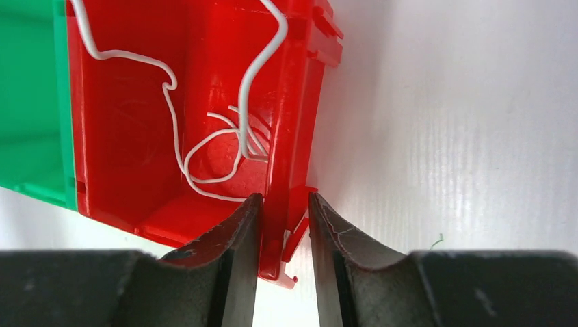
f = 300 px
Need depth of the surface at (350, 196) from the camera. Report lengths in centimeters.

About 19.5 cm.

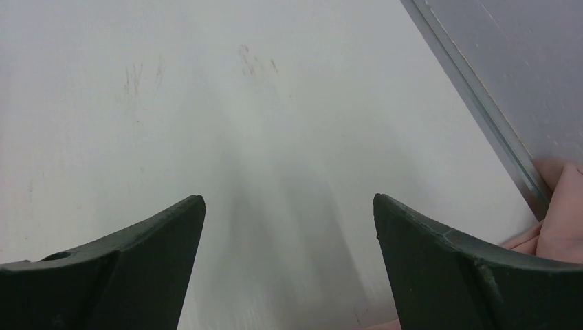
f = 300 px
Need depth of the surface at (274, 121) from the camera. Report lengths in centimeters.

About 23.1 cm.

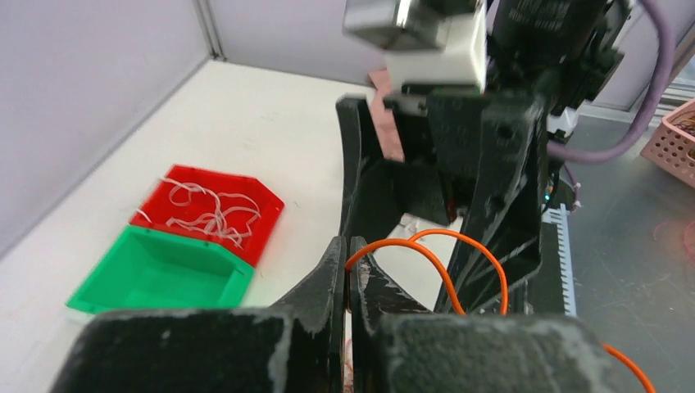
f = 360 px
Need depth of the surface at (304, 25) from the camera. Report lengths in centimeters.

About 83.1 cm.

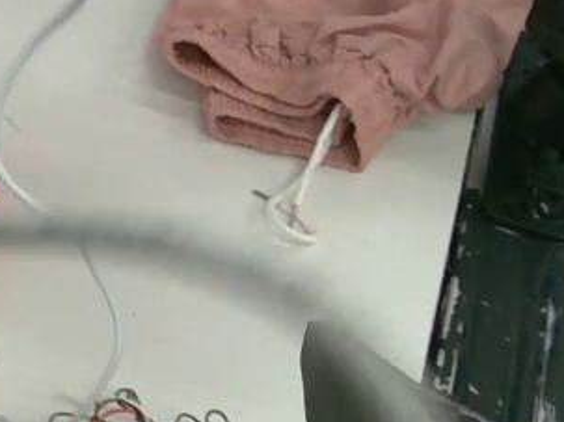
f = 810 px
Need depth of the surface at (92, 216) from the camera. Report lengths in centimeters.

About 51.3 cm.

